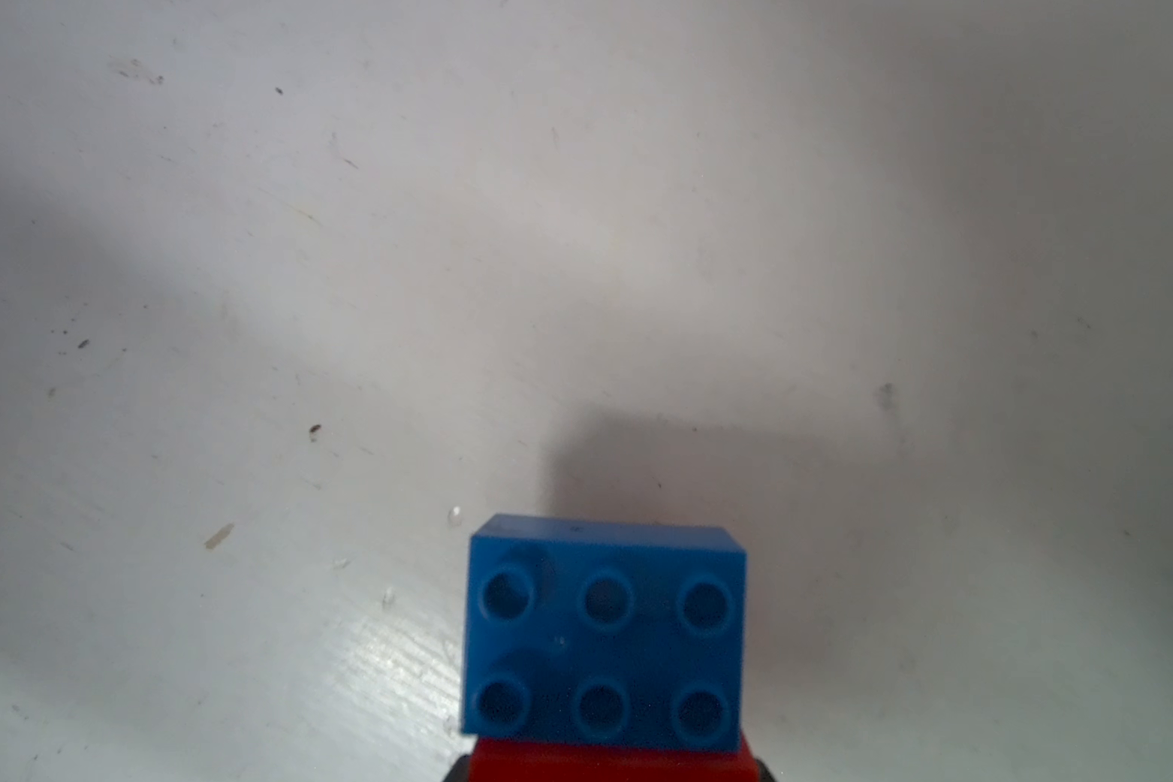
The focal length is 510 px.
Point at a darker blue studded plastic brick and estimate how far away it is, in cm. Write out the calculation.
Location: (560, 689)
Endpoints: (467, 625), (742, 640)
Size in the image = sqrt((742 - 467)^2 + (640 - 625)^2) = 275 px
Real size ≈ 4.0 cm
Depth = focal length * real size / size in the image = 510 * 4.0 / 275 = 7.4 cm
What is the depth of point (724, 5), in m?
0.098
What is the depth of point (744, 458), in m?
0.111
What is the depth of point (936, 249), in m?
0.105
